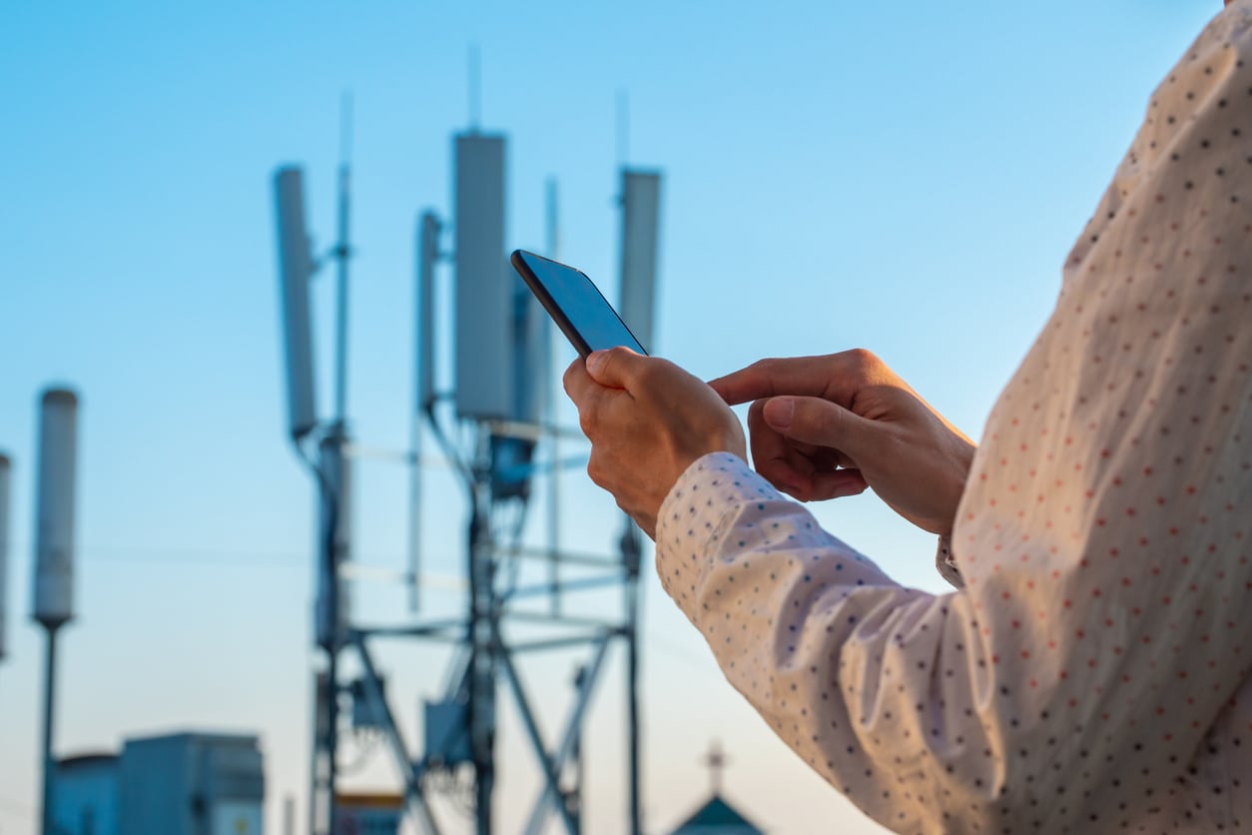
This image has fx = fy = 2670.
What's the camera's distance to the smartphone? Reply in plain English. About 1.60 m from the camera.
